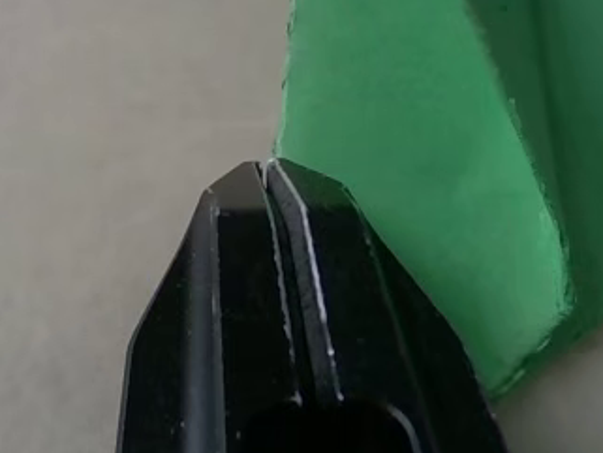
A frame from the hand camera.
**Is pixel x=102, y=66 further away from the camera than pixel x=57, y=343?**
yes

**what is distance of pixel x=100, y=252 to the camera**
0.096 m

**What's the camera depth reading for pixel x=136, y=153?**
0.103 m

**Find the distance between pixel x=451, y=4 and the camera.**
0.111 m

**how far away is pixel x=468, y=307 from the camera in this shot**
0.094 m

**From this vantage point, how far off is pixel x=423, y=218?**
0.099 m

**What is the distance between pixel x=136, y=153 and pixel x=423, y=218, measured point to point?**
0.040 m

